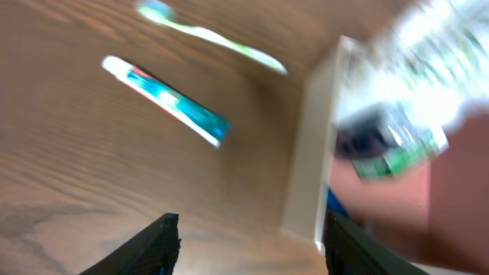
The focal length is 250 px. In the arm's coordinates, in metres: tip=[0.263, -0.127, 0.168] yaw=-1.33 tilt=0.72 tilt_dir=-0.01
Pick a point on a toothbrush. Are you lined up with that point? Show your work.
Toothbrush: at (155, 11)
Going straight down, the gripper lands at: (209, 207)
Error right in the image ≈ -0.076 m
Error up in the image ≈ 0.228 m
Image right, in the arm's axes = (cos(yaw), sin(yaw)) = (cos(-1.33), sin(-1.33)) = (0.238, -0.971)
Image up, in the arm's axes = (-sin(yaw), cos(yaw)) = (0.971, 0.238)
Move = error right · image right + error up · image up = -0.076 · (0.238, -0.971) + 0.228 · (0.971, 0.238) = (0.203, 0.128) m
Target = tip + move = (0.263, -0.127) + (0.203, 0.128) = (0.466, 0.001) m
Distance to move = √(0.203² + 0.128²) = 0.240 m
Lined up (within 0.02 m)? 0.240 ≥ 0.02, so no
